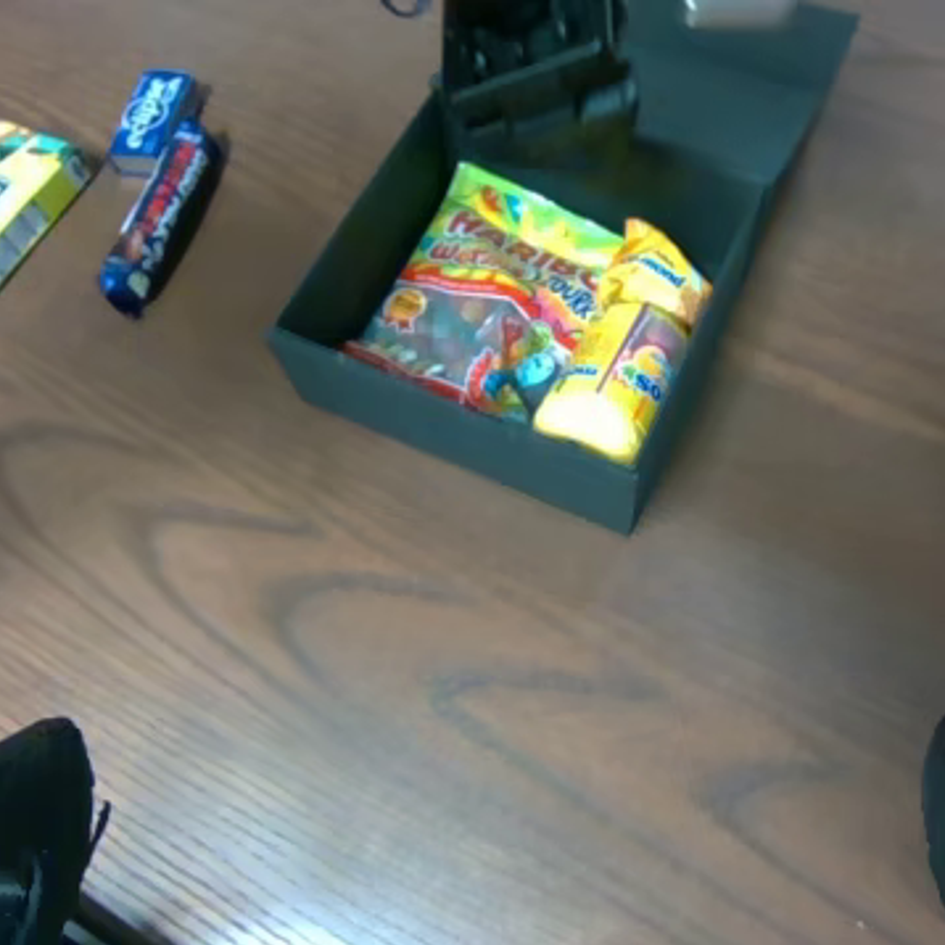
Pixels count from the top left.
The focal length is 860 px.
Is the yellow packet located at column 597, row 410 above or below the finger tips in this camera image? above
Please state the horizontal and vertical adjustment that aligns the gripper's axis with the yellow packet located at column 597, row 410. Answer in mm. right 48 mm / down 73 mm
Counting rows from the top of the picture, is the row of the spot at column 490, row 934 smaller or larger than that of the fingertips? larger
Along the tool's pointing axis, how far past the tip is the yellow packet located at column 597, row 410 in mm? 314 mm
